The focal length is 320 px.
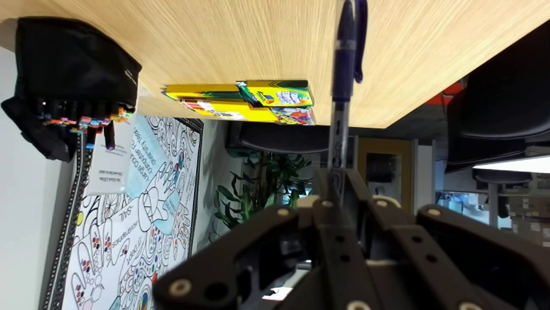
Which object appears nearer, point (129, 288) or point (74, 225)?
point (74, 225)

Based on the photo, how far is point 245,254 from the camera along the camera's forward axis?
0.098 meters

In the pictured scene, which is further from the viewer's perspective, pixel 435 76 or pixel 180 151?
pixel 180 151

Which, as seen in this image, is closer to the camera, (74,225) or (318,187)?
(318,187)

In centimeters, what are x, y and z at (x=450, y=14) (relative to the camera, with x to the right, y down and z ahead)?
(22.6, -18.5, 41.2)

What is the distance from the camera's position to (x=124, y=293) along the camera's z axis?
47.37 inches

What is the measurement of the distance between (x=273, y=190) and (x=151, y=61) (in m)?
1.793

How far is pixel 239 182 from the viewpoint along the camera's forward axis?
2.735 meters

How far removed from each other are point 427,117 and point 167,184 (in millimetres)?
3186

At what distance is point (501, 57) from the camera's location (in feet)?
2.726

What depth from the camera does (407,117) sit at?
3701 mm

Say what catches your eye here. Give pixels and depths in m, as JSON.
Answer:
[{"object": "black pouch", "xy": [73, 64], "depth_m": 0.502}, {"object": "pen", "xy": [344, 82], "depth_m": 0.145}]

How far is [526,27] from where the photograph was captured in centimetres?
43.3

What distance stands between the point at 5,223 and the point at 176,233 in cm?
107.2

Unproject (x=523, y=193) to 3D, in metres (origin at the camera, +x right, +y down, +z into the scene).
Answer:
(3.568, 0.536, 4.577)

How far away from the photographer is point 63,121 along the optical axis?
54.4 cm

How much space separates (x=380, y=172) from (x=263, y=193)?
10.014 ft

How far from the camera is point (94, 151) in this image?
2.237ft
